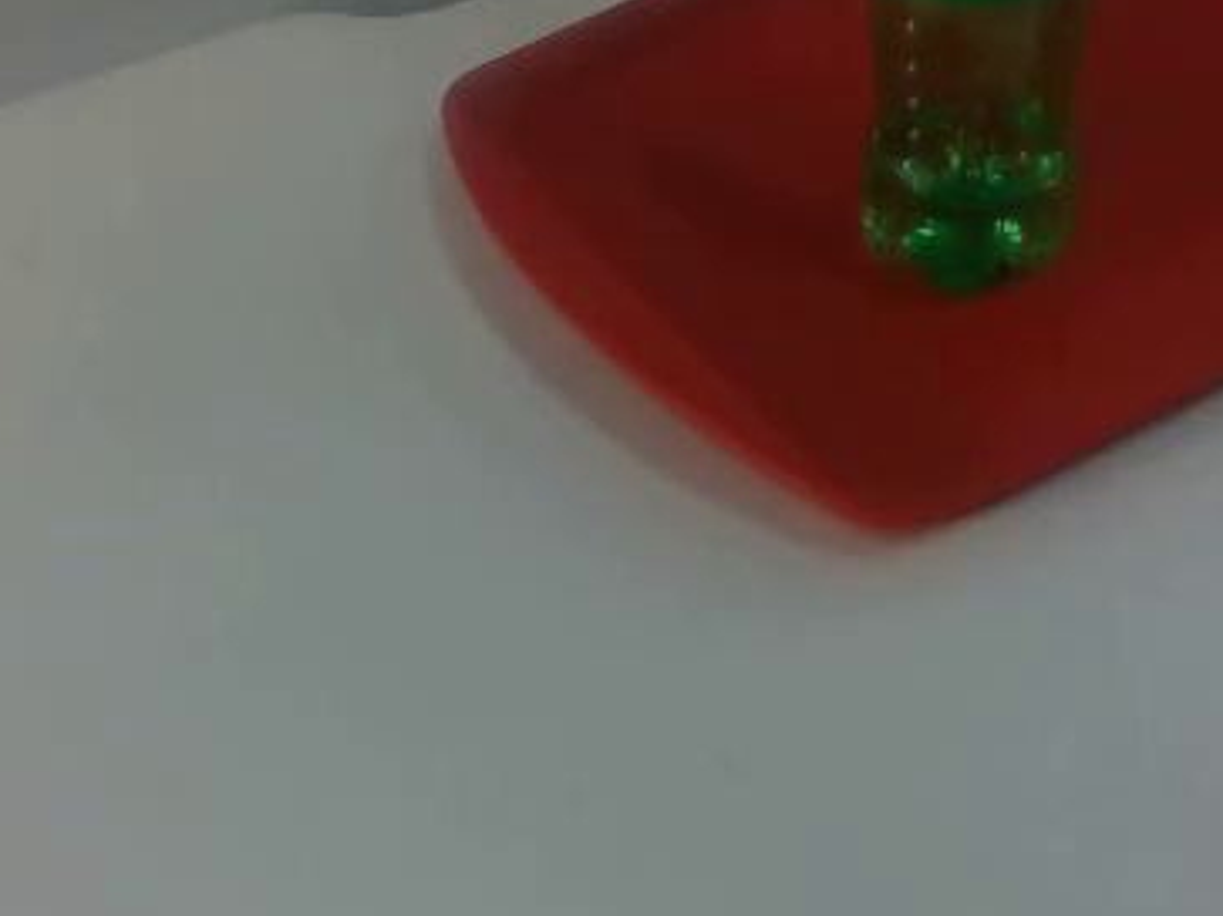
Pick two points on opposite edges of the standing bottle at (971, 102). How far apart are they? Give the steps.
Physical span ≈ 5.4 cm
Edges: (874, 102), (1073, 102)
Apparent span = 1073 − 874 = 199 px
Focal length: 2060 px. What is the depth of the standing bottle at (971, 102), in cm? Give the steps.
Distance = focal length × physical span / apparent span = 2060 × 5.4 / 199 = 55.9 cm
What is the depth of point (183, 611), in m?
0.56
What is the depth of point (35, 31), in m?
0.71
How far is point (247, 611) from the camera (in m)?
0.56
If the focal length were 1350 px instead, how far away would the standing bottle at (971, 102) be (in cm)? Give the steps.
Distance = focal length × physical span / apparent span = 1350 × 5.4 / 199 = 36.6 cm
